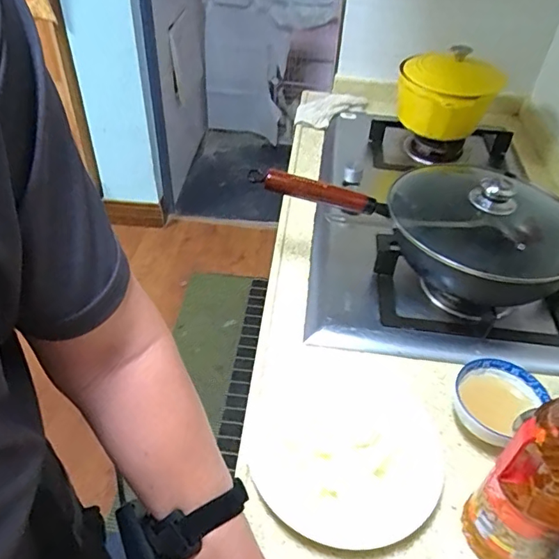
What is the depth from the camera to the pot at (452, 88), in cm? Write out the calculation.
Opposite edges: (397, 86), (505, 85)
Actual size parallel to the image plane ≈ 21.7 cm
Size in the image = √((505 - 397)² + (86 - 85)²) = 108 px
Focal length ≈ 510 px
Distance = focal length × actual size / size in the image = 510 × 21.7 / 108 = 102.5 cm
